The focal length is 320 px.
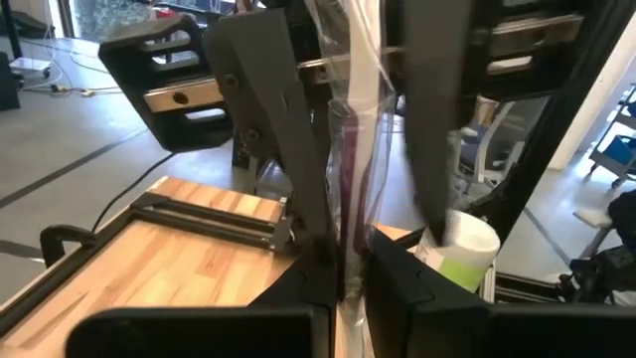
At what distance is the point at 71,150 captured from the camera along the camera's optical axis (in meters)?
2.540

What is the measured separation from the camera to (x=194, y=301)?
54.0 cm

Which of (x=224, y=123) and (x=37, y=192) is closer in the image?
(x=224, y=123)

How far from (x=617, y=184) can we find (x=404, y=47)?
519.4cm

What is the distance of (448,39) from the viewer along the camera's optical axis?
0.095m

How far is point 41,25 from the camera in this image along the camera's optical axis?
4134 millimetres

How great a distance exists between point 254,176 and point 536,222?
257.1 cm

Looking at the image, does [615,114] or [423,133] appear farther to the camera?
[615,114]

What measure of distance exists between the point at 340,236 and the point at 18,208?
2.518 m

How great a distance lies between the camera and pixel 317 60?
0.119 meters

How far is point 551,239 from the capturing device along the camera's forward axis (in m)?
2.734

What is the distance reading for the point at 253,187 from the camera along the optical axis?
227.4cm

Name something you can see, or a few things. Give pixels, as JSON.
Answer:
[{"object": "wrapped brush", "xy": [360, 149]}]

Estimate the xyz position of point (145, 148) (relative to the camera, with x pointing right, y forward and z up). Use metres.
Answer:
(-1.532, 2.810, 0.293)

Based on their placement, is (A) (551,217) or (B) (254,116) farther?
(A) (551,217)

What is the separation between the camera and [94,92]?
366.5 centimetres

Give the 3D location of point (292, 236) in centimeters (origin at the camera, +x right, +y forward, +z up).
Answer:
(-5.8, 68.6, -11.5)

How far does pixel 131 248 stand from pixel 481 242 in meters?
0.621
